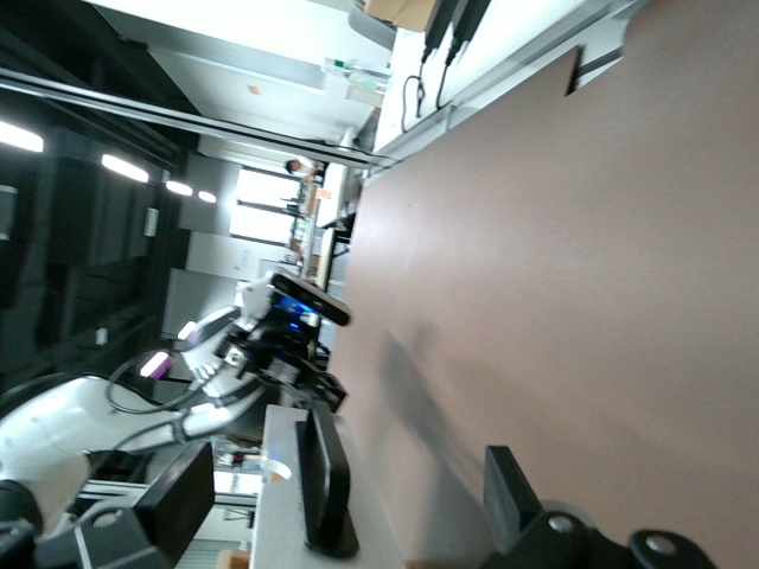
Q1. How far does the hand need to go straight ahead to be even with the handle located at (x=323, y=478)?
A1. Approximately 6.7 cm.

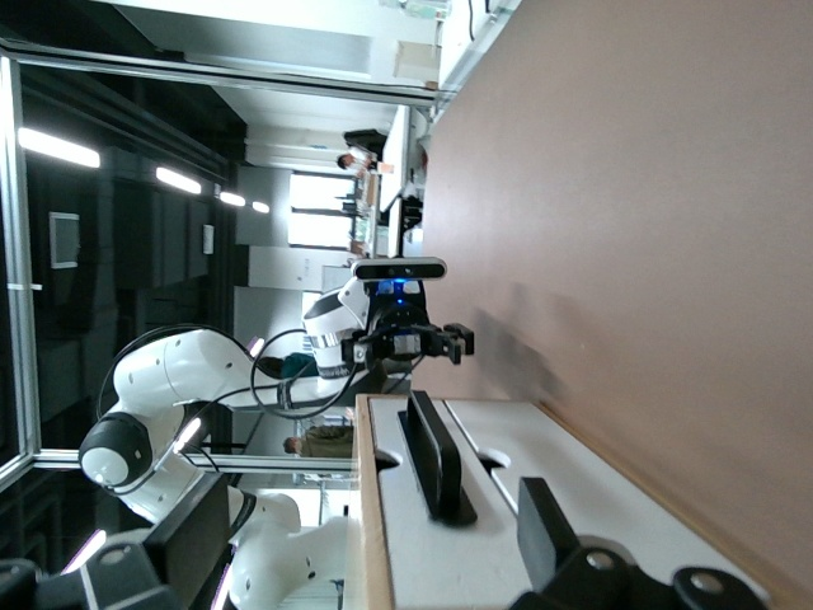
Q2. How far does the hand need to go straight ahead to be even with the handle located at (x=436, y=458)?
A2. Approximately 13.2 cm.

